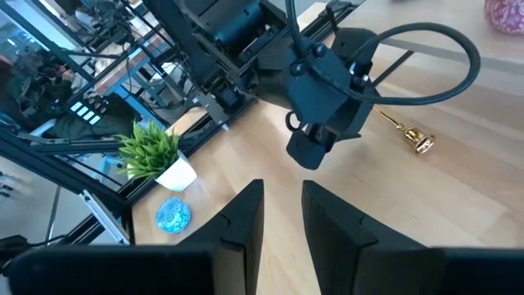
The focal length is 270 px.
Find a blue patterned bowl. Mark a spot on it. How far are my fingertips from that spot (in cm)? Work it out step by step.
Where the fingertips would meet: pixel (286, 190), depth ~ 10.9 cm
Blue patterned bowl: pixel (173, 213), depth ~ 47.7 cm
Ahead = object depth - fingertip depth = 47.7 - 10.9 = 36.8 cm
Right of the fingertips ~ -16.6 cm
Down from the fingertips ~ 10.4 cm
Straight-line distance = sqrt(ahead**2 + right**2 + down**2) = sqrt(36.8**2 + (-16.6)**2 + 10.4**2) = 41.7 cm
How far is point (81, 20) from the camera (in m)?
2.186
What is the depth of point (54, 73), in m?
1.673
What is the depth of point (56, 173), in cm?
52.1
